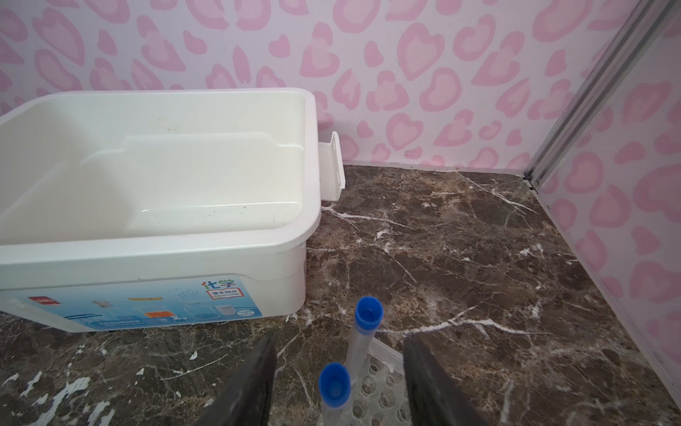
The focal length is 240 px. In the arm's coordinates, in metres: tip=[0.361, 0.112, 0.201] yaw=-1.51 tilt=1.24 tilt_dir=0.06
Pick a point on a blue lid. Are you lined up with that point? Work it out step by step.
Blue lid: at (334, 377)
Where the gripper would land if lowered straight down: (335, 369)
Gap right in the picture ≈ 0.000 m
Gap up in the picture ≈ -0.002 m
Picture right, in the arm's axes = (cos(yaw), sin(yaw)) = (cos(-1.51), sin(-1.51)) = (0.061, -0.998)
Picture up, in the arm's axes = (-sin(yaw), cos(yaw)) = (0.998, 0.061)
Move = gap right × picture right + gap up × picture up = 0.000 × (0.061, -0.998) + (-0.002) × (0.998, 0.061) = (-0.002, 0.000) m
Target = tip + move = (0.361, 0.112) + (-0.002, 0.000) = (0.359, 0.112) m
Distance to move = √((-0.002)² + 0.000²) = 0.002 m
Lined up (within 0.02 m)? 0.002 < 0.02, so yes
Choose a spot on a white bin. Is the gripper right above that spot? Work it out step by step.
White bin: at (159, 191)
Where the gripper would land if lowered straight down: (335, 369)
Gap right in the picture ≈ -0.275 m
Gap up in the picture ≈ 0.255 m
Picture right, in the arm's axes = (cos(yaw), sin(yaw)) = (cos(-1.51), sin(-1.51)) = (0.061, -0.998)
Picture up, in the arm's axes = (-sin(yaw), cos(yaw)) = (0.998, 0.061)
Move = gap right × picture right + gap up × picture up = -0.275 × (0.061, -0.998) + 0.255 × (0.998, 0.061) = (0.238, 0.290) m
Target = tip + move = (0.361, 0.112) + (0.238, 0.290) = (0.599, 0.402) m
Distance to move = √(0.238² + 0.290²) = 0.375 m
Lined up (within 0.02 m)? 0.375 ≥ 0.02, so no
